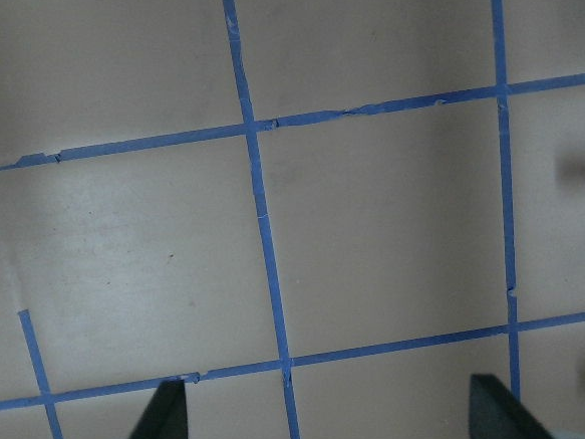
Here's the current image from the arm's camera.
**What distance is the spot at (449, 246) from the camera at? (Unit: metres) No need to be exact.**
0.46 metres

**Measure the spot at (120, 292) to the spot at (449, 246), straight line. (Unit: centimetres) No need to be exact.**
33 centimetres

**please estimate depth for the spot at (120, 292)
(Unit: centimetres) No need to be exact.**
46 centimetres

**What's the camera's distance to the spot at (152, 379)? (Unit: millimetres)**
477 millimetres

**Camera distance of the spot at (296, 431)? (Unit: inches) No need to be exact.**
20 inches

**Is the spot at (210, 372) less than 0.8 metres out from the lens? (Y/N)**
Y

